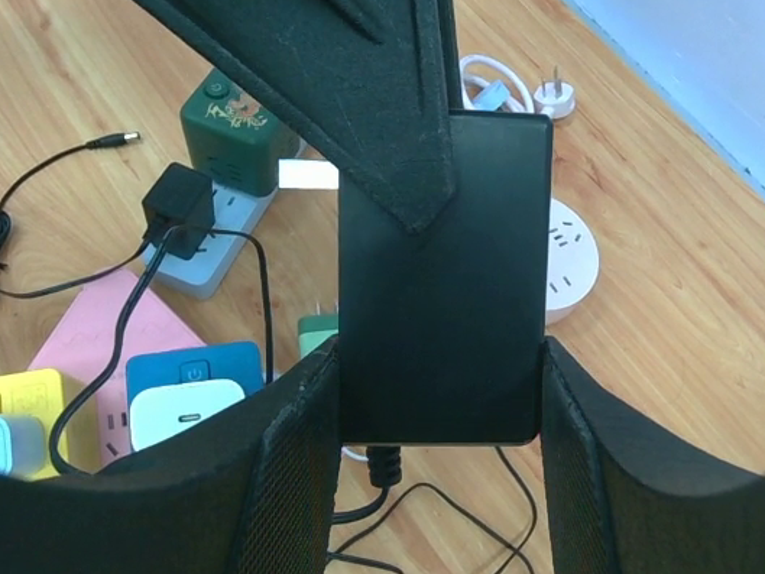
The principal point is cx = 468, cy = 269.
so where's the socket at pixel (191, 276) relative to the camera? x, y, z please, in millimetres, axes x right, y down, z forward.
(-171, 5, 383)
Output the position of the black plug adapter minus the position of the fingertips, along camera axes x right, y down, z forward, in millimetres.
(-158, -58, 202)
